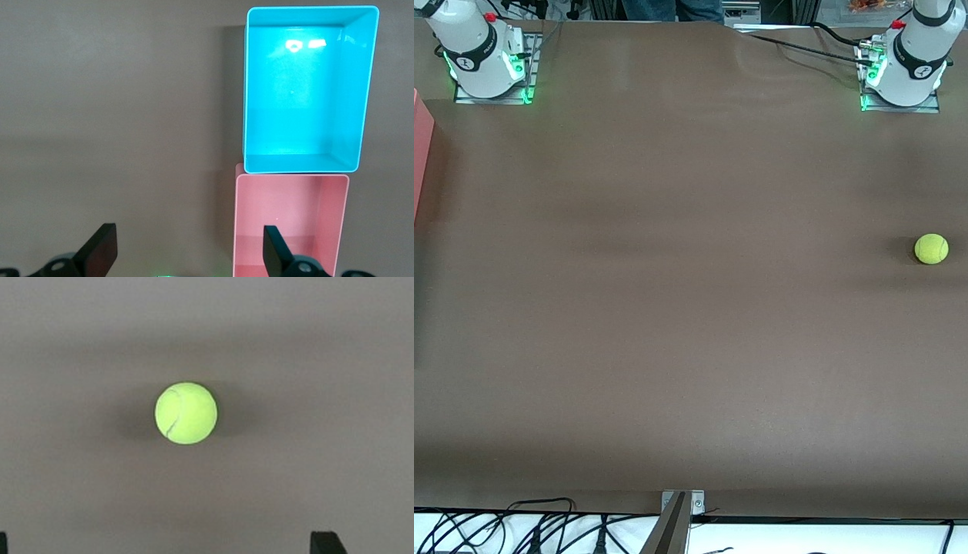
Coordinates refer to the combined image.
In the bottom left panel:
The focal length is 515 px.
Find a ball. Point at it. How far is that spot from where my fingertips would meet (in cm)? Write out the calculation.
Where the fingertips would meet: at (161, 541), depth ≈ 16.4 cm
Ball: at (185, 412), depth ≈ 51.0 cm
Forward = object depth - fingertip depth = 51.0 - 16.4 = 34.6 cm
Right of the fingertips ≈ 0.3 cm
Down from the fingertips ≈ 0.2 cm
Straight-line distance = sqrt(forward^2 + right^2 + down^2) = sqrt(34.6^2 + 0.3^2 + 0.2^2) = 34.6 cm
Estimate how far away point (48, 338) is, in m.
0.569
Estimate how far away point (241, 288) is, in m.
0.558
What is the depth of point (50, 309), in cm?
56.2
